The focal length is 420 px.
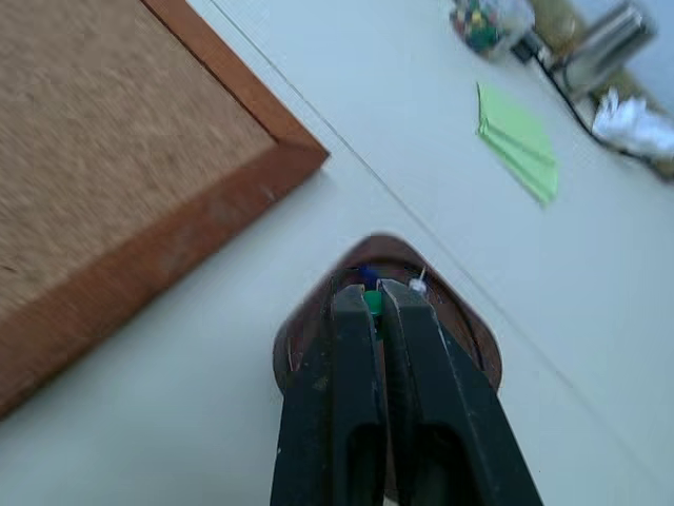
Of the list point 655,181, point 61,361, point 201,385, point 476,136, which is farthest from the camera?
point 655,181

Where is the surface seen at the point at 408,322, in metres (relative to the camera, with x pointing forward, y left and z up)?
(0.074, -0.014, -0.012)

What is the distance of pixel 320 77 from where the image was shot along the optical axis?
23.4 centimetres

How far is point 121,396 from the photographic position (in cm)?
11.9

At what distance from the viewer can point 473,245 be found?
243mm

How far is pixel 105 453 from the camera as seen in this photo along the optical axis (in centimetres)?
11.2

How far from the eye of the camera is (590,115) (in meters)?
0.464

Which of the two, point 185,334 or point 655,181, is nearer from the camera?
point 185,334

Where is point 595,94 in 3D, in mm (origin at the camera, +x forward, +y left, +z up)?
(483, -313, 188)

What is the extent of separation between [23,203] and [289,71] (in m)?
0.148

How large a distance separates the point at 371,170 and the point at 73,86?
0.453 feet

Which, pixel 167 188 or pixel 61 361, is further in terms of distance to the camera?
pixel 167 188

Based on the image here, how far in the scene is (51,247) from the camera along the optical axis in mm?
119

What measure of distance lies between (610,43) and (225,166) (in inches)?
18.32

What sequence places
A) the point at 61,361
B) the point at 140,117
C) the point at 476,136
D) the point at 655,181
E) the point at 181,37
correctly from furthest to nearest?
the point at 655,181 > the point at 476,136 > the point at 181,37 > the point at 140,117 > the point at 61,361

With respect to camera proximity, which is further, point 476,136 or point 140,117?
point 476,136

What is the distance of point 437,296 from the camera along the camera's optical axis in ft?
0.622

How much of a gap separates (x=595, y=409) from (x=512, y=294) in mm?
81

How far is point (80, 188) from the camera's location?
0.428ft

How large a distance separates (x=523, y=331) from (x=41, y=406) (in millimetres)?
224

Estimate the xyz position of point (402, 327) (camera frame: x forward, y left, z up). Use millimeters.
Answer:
(73, -13, -13)

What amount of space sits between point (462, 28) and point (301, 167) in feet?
0.888

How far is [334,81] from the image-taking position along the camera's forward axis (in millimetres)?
239
